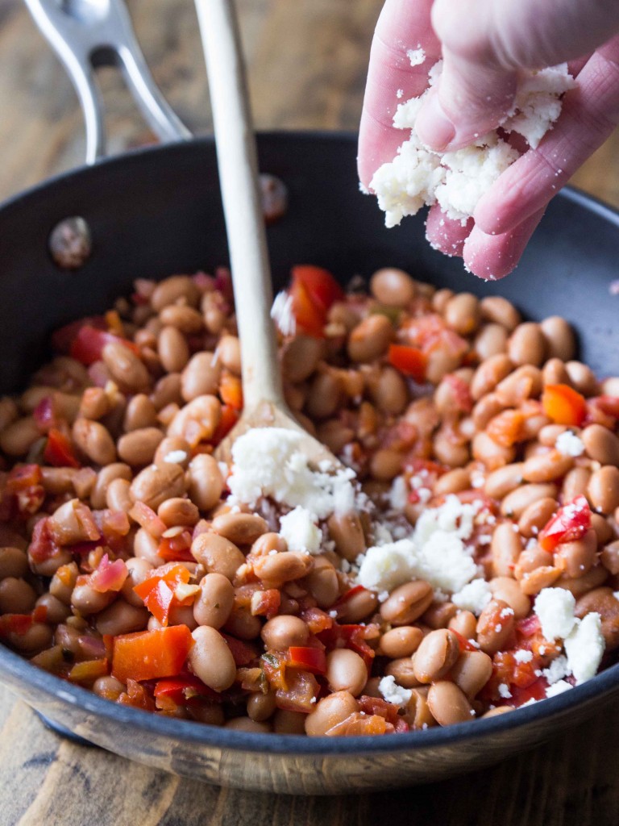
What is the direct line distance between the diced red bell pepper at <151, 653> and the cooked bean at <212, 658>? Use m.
0.013
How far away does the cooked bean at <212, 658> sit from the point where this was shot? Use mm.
263
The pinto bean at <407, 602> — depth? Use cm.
28.2
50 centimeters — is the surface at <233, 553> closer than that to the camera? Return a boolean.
True
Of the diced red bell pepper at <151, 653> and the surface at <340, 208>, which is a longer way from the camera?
surface at <340, 208>
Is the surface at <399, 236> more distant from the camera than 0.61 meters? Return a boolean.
False
